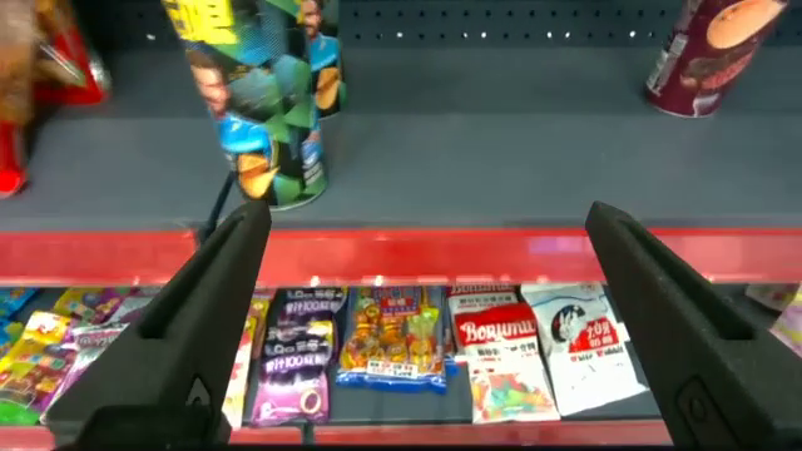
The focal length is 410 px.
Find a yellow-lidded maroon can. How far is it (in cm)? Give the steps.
Location: (722, 26)
Endpoints: (677, 25), (744, 68)
Apparent size = sqrt((744 - 677)^2 + (68 - 25)^2) = 80 px
Physical size ≈ 6.7 cm
Distance = focal length * physical size / apparent size = 410 * 6.7 / 80 = 34.3 cm
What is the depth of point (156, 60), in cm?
45.9
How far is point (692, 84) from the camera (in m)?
0.36
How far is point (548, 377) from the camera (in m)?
0.62
